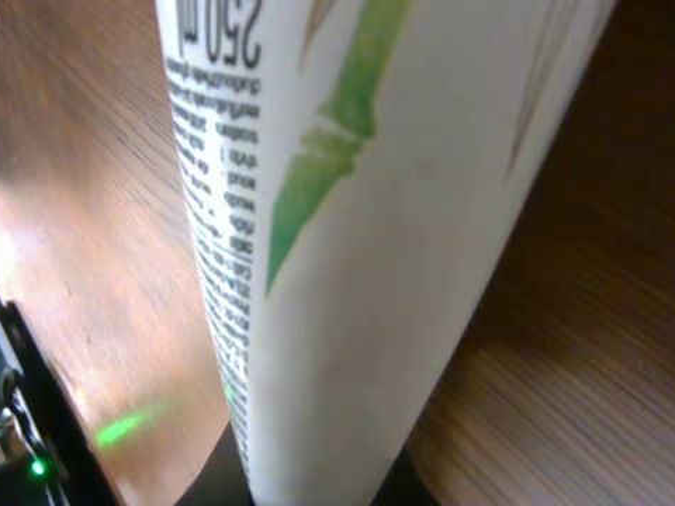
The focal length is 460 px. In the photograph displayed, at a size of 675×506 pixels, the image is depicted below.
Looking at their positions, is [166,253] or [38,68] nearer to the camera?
[166,253]

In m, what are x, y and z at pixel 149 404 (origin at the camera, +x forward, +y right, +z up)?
(0.244, -0.104, -0.084)

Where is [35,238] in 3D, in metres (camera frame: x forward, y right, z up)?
(0.338, -0.236, 0.012)

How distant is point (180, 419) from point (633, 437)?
19.4 centimetres

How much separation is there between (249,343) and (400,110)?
0.035m

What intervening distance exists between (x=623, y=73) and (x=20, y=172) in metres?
0.380

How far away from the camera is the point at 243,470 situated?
6.2 centimetres

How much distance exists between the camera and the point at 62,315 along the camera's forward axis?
0.337 metres

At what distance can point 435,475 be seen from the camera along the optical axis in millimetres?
113

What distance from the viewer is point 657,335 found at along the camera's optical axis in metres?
0.074

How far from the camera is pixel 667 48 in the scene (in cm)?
6.5

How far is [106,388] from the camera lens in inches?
11.80

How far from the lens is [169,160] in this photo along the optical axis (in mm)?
165

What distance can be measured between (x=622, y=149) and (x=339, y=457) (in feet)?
0.202

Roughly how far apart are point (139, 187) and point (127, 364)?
0.398 feet

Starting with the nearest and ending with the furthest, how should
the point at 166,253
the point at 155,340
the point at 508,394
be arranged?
the point at 508,394, the point at 166,253, the point at 155,340

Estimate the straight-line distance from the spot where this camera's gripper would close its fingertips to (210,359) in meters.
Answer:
0.096

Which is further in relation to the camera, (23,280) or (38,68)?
(23,280)

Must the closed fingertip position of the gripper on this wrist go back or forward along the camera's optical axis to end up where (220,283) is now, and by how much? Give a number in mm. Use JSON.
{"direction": "back", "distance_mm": 33}

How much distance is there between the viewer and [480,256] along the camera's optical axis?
6.2 cm

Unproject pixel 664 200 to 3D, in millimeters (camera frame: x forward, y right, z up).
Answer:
(69, 47, 8)

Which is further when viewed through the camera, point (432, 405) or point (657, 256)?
point (432, 405)

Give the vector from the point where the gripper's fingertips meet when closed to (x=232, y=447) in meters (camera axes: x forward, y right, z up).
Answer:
(-0.027, -0.008, 0.005)

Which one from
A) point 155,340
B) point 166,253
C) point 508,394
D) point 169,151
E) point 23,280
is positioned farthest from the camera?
point 23,280

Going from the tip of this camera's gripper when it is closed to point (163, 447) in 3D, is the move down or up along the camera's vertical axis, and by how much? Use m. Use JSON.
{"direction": "down", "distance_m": 0.074}

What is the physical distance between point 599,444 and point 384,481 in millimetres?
45

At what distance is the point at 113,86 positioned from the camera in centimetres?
18.3
